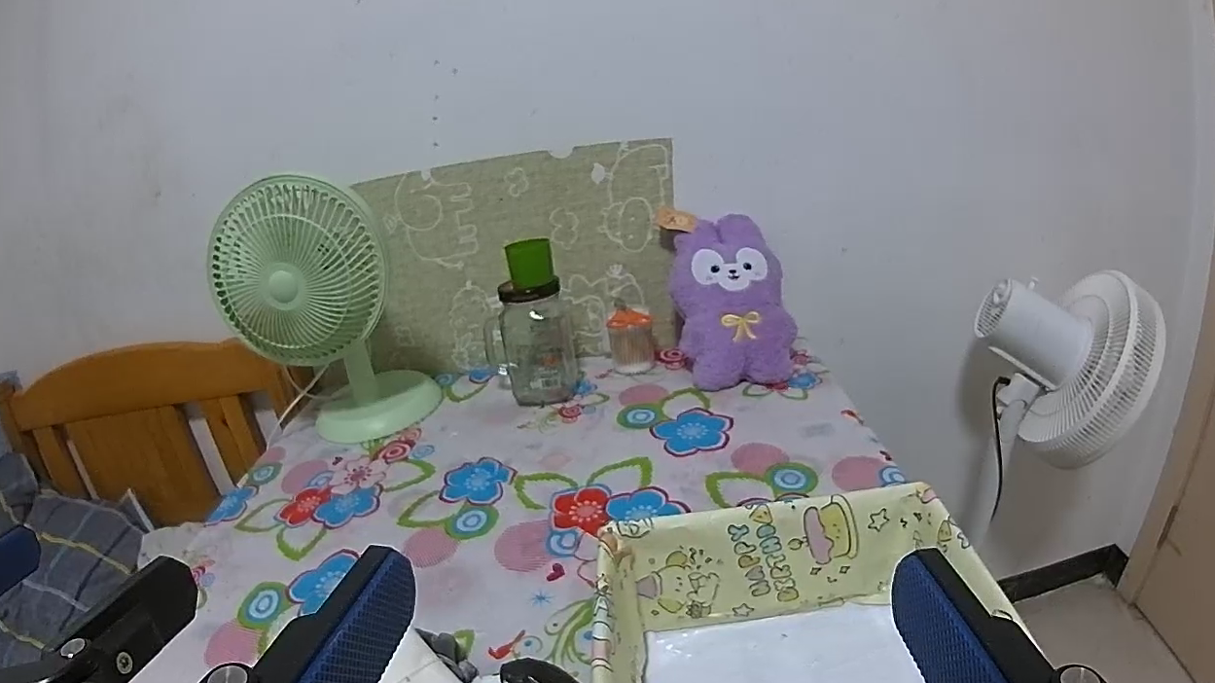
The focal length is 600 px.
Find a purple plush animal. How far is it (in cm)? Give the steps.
Position in the image: (724, 286)
Edges: (679, 311), (780, 294)
Apparent size = √((780 − 679)² + (311 − 294)²) = 102 px
True size ≈ 12.2 cm
Distance from the camera = focal length × true size / apparent size = 600 × 12.2 / 102 = 71.8 cm
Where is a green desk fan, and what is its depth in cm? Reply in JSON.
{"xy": [297, 260], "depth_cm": 51.5}
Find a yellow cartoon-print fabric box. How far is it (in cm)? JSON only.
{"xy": [778, 558], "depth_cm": 33.4}
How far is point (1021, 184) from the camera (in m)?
0.745
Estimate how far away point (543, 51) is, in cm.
65.3
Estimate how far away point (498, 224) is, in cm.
74.5
